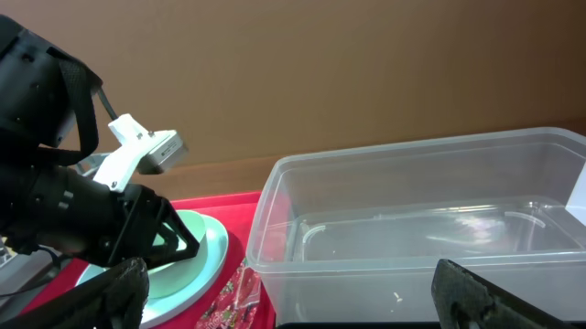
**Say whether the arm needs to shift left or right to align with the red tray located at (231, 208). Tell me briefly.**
The red tray? left.

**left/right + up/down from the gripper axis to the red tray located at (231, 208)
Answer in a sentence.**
Go 95 millimeters left and 189 millimeters down.

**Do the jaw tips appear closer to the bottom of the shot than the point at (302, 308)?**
No.

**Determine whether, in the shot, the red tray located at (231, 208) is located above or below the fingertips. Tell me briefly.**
In the shot, the red tray located at (231, 208) is above the fingertips.

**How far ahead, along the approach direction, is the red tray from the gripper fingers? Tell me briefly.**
About 325 millimeters along the axis.

